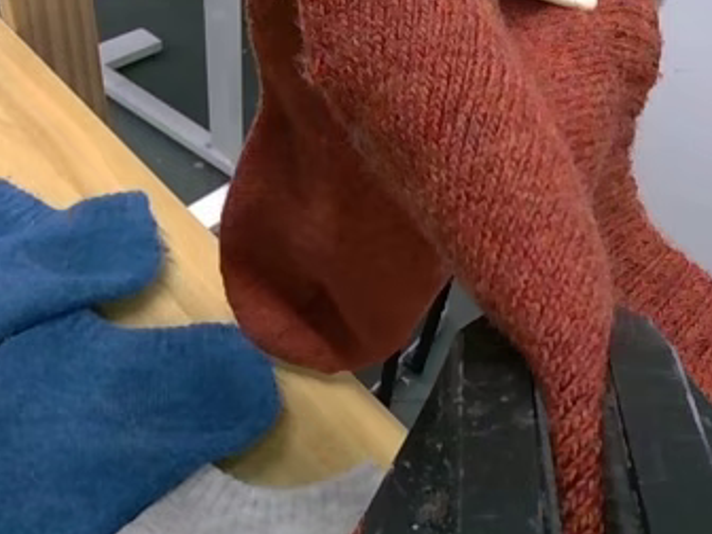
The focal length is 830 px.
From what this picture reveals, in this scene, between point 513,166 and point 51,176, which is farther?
point 51,176

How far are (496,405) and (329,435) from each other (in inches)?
9.15

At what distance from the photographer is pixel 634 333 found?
7.6 centimetres

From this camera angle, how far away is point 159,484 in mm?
268

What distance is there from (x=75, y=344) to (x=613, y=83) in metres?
0.239

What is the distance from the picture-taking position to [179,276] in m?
0.341

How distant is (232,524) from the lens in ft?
0.861

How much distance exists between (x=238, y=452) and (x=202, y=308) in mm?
66

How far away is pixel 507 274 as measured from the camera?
0.074 meters

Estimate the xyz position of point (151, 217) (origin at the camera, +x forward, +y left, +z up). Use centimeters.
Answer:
(34.9, 8.1, 2.1)

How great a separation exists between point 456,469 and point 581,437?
12 mm

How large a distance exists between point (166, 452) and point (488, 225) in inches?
8.65

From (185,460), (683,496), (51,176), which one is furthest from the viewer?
(51,176)

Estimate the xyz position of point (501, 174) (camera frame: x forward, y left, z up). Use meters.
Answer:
(0.076, -0.014, 0.009)

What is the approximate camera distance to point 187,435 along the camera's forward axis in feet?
0.924

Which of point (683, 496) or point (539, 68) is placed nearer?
point (683, 496)

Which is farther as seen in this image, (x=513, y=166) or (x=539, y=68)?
(x=539, y=68)

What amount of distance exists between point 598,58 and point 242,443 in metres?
0.201

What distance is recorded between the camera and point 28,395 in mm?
288

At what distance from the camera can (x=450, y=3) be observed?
0.083 m

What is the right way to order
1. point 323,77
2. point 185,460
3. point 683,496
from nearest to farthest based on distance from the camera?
point 683,496
point 323,77
point 185,460

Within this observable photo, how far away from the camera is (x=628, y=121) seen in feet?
0.394

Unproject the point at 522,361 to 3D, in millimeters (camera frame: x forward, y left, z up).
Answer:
(74, -15, -9)
